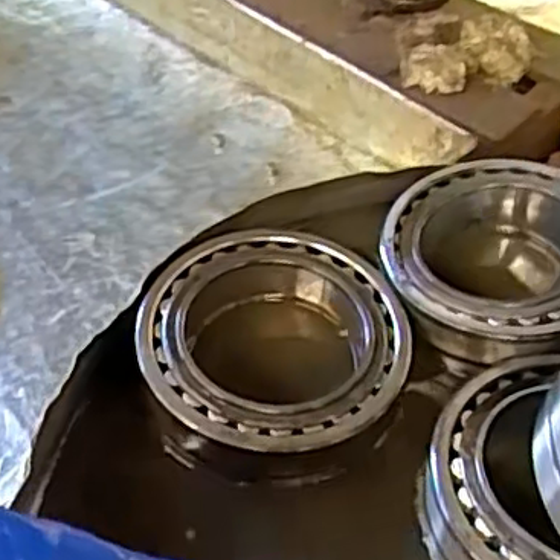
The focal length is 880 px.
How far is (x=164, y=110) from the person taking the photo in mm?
1040

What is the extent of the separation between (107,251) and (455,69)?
1.547 ft

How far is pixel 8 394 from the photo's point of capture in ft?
2.606

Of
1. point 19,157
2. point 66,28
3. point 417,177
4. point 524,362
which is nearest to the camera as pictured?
point 524,362

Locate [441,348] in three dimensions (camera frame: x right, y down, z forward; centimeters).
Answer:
(10.3, 4.4, 56.1)

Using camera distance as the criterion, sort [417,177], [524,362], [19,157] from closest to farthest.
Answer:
[524,362] → [417,177] → [19,157]

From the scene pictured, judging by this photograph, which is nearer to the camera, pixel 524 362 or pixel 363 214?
pixel 524 362

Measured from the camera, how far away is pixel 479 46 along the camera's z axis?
3.462 feet

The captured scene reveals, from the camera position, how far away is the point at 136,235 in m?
0.925

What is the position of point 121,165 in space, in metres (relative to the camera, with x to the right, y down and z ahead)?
(-0.177, -0.128, 0.979)

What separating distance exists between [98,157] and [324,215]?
1.376ft

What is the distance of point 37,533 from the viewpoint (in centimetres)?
31.4

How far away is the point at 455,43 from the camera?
1045mm

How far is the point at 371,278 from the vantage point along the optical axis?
57.1 centimetres

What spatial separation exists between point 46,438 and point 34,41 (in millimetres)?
738

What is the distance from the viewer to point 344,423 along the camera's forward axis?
501 millimetres

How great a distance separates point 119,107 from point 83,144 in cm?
7.0

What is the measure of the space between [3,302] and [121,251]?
0.124 meters

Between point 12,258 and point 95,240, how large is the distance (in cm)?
8.4

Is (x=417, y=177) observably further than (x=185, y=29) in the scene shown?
No

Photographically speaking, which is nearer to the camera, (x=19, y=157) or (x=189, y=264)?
(x=189, y=264)

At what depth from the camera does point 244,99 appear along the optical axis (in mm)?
1037

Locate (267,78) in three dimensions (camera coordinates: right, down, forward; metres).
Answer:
(-0.014, -0.237, 1.024)
